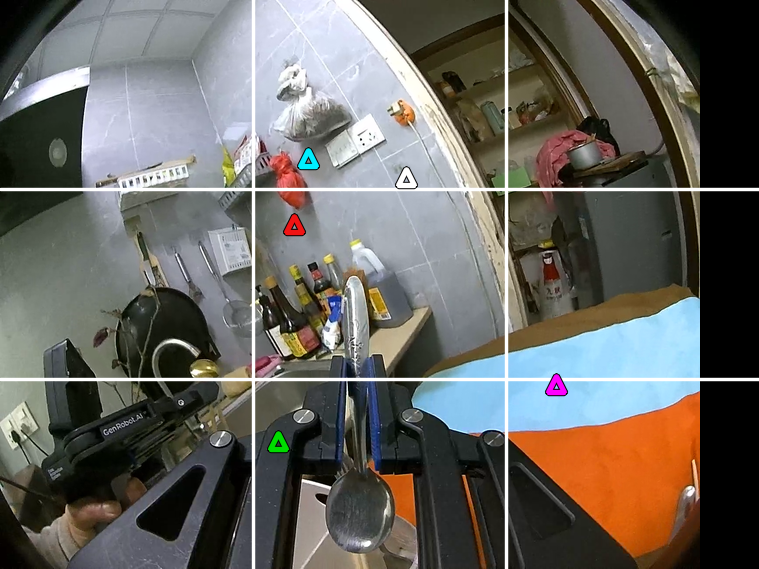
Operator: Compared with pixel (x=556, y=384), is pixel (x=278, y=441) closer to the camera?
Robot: Yes.
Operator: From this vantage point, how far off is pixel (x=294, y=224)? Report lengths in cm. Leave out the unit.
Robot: 88.4
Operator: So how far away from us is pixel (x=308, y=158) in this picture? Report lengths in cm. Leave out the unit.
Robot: 74.4
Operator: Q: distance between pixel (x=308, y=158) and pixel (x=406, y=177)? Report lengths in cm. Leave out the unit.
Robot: 31.9
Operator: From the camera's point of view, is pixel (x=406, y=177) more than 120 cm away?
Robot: No.
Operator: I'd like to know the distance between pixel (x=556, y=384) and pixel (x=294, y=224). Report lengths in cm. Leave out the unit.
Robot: 85.6
